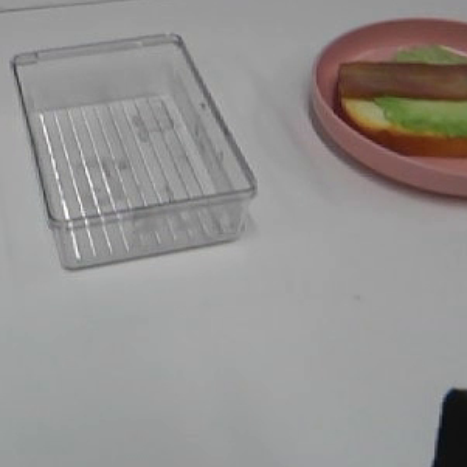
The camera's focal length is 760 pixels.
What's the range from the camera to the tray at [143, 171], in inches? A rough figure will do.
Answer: The depth is 22 in.
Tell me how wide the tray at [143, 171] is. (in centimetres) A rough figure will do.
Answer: Just about 14 cm.
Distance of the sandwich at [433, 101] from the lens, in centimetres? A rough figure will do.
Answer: Approximately 57 cm.
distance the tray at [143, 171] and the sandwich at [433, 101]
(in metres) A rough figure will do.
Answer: Straight line: 0.22 m.
